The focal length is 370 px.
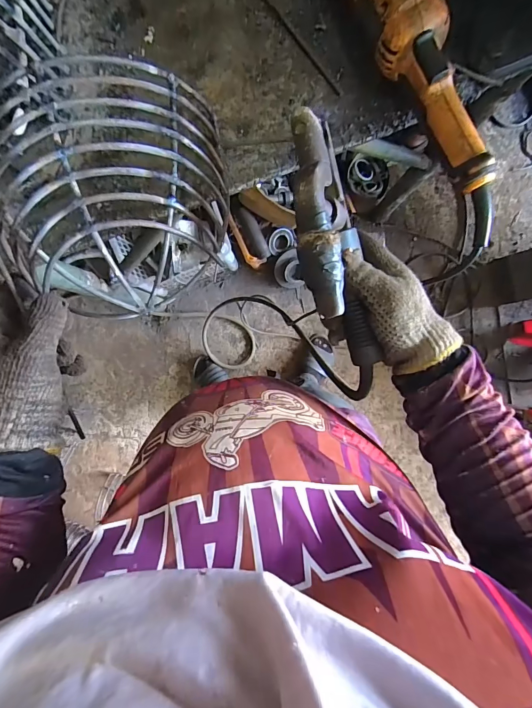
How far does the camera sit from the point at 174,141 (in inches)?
12.29

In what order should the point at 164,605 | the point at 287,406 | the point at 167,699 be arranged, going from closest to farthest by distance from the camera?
the point at 167,699
the point at 164,605
the point at 287,406

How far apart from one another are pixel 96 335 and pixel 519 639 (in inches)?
52.89

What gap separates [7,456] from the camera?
299 mm

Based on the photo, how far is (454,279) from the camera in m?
1.236

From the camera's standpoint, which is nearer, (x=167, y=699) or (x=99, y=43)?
(x=167, y=699)

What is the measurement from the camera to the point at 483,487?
1.011ft

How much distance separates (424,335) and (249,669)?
0.882 ft

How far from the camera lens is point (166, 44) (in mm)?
380

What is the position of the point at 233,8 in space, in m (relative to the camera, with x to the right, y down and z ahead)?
(-0.034, -0.355, 0.376)

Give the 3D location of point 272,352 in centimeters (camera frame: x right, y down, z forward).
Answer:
(2.4, -0.6, 128.0)

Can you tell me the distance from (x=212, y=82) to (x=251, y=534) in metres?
0.424

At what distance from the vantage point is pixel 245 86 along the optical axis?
0.380 meters

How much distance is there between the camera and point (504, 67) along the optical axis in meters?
0.359

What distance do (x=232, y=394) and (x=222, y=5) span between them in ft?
1.303

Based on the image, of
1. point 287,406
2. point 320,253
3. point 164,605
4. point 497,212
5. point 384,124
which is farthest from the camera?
point 497,212

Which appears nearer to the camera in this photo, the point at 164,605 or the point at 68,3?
the point at 164,605

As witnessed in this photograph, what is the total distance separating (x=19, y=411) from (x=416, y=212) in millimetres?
1290

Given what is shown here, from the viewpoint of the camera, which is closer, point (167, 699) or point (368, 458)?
point (167, 699)

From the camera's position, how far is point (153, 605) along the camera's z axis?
0.171m

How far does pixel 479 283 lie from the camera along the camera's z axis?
124.3 cm

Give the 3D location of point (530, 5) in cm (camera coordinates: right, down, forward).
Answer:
(23.7, -31.1, 32.7)

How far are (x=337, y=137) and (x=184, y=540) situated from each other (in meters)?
0.393
